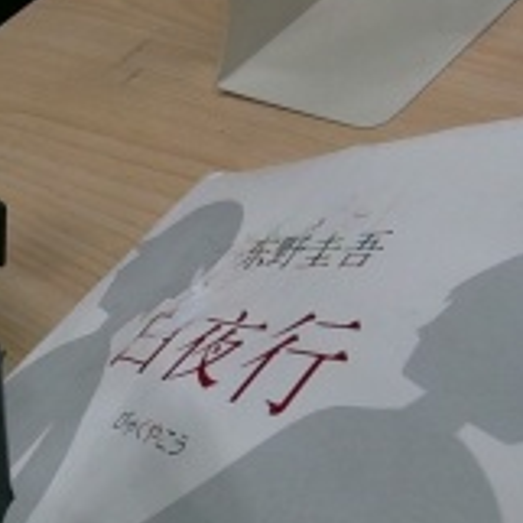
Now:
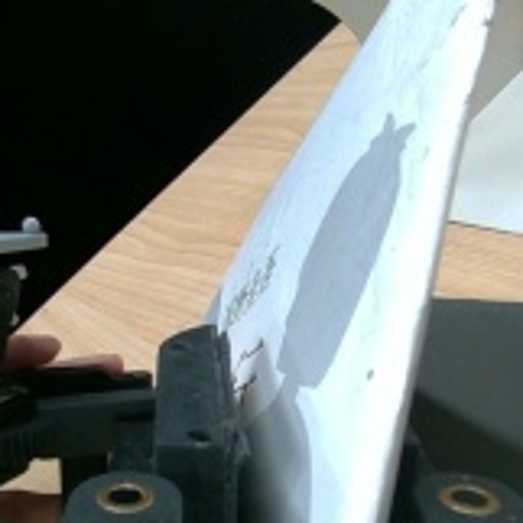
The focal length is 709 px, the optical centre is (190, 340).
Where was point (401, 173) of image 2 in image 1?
moved
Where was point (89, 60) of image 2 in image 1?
out of view
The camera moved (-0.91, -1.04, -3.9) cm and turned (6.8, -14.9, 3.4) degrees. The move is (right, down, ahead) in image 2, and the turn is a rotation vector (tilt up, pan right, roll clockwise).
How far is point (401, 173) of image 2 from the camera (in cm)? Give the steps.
Match in image 1: it moved, so can't triangulate
Depth ≈ 8.6 cm
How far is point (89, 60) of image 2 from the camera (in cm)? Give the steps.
Match in image 1: out of view, so can't triangulate
Depth ≈ 77.8 cm
